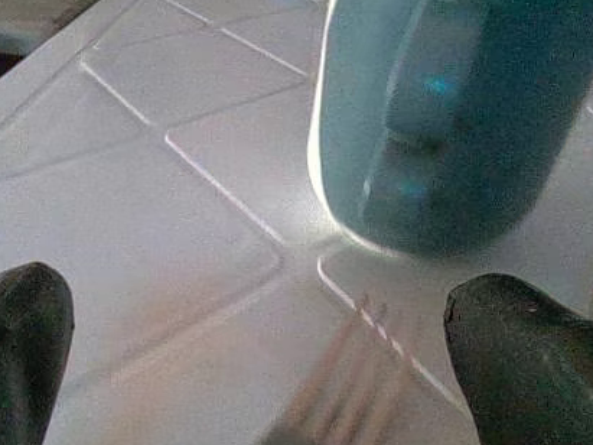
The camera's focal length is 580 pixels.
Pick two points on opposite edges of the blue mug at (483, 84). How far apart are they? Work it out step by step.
True size ≈ 7.1 cm
Edges: (321, 61), (585, 99)
Size in pixels = √((585 − 321)² + (99 − 61)²) = 267 px
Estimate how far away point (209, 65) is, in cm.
32.0
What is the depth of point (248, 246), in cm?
18.9
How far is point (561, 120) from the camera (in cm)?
15.1
